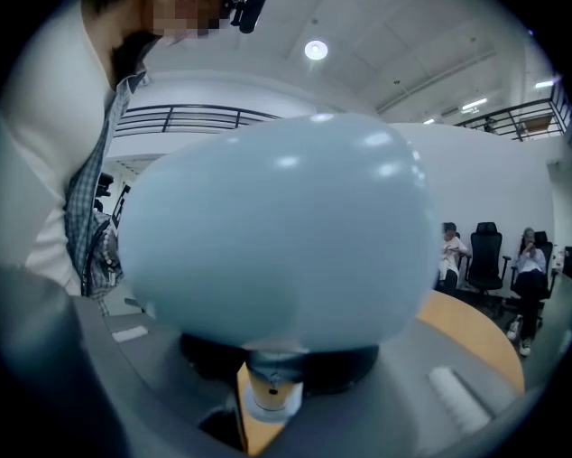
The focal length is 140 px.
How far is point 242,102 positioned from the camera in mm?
2261

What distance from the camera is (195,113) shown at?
186.6 cm

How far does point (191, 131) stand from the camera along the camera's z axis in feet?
6.221

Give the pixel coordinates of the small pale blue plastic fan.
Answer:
[276,233]

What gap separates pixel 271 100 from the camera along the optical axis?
2.523 meters

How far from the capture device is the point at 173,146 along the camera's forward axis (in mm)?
1728

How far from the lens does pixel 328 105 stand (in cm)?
293.5

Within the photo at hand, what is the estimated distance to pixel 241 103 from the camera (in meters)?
2.253
